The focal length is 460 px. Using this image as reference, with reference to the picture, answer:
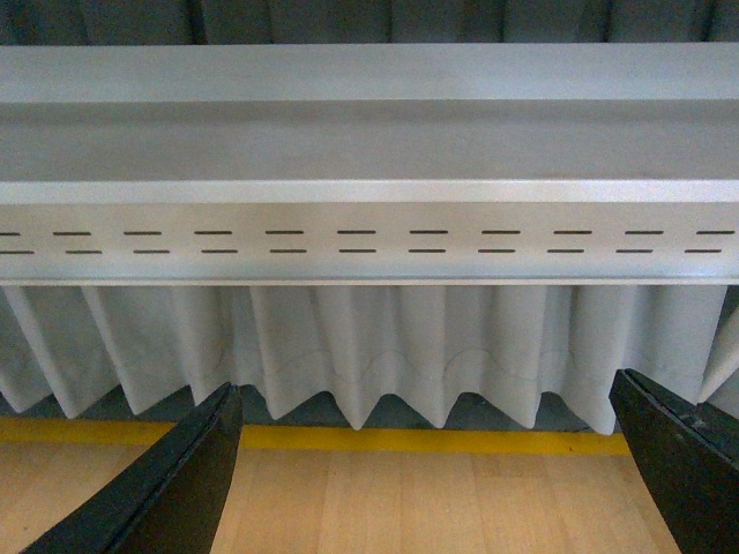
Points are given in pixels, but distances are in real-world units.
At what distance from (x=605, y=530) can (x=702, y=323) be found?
33.5cm

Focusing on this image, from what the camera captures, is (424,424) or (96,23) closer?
(96,23)

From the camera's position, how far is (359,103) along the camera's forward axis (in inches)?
22.00

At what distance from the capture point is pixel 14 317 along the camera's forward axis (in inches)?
31.33

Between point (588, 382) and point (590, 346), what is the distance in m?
0.069

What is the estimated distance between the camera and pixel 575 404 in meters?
0.745

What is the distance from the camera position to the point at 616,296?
0.669 metres

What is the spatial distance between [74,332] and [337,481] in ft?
1.674

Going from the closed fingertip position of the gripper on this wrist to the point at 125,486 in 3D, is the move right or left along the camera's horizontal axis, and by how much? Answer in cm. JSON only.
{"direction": "left", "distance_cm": 4.5}

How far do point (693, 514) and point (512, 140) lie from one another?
41.5 centimetres

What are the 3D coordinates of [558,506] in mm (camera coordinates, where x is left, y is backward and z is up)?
(-290, -702, -345)

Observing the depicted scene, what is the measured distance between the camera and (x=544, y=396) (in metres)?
0.809

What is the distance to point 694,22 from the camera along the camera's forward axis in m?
0.534

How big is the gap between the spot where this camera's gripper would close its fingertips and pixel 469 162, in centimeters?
35.6

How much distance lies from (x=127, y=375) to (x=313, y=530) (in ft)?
1.284

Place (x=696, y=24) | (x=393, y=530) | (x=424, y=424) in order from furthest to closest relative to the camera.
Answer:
1. (x=424, y=424)
2. (x=393, y=530)
3. (x=696, y=24)

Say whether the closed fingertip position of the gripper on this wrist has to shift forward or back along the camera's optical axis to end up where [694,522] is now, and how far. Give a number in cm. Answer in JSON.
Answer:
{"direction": "back", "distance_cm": 2.3}

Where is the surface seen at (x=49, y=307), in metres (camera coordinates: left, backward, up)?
(0.517, -0.733, -0.040)

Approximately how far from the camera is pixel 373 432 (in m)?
0.821

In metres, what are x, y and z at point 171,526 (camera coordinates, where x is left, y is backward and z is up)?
(0.031, -0.071, -0.038)

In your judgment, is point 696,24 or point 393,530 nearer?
point 696,24

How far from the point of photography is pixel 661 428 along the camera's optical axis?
0.083 meters

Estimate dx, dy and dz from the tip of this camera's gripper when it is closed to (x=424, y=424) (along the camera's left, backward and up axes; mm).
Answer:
(-90, -727, -233)

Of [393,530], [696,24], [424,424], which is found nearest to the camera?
[696,24]

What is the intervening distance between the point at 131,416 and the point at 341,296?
0.501 meters

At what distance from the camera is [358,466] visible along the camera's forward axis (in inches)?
29.86

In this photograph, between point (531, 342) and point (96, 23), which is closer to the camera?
point (96, 23)
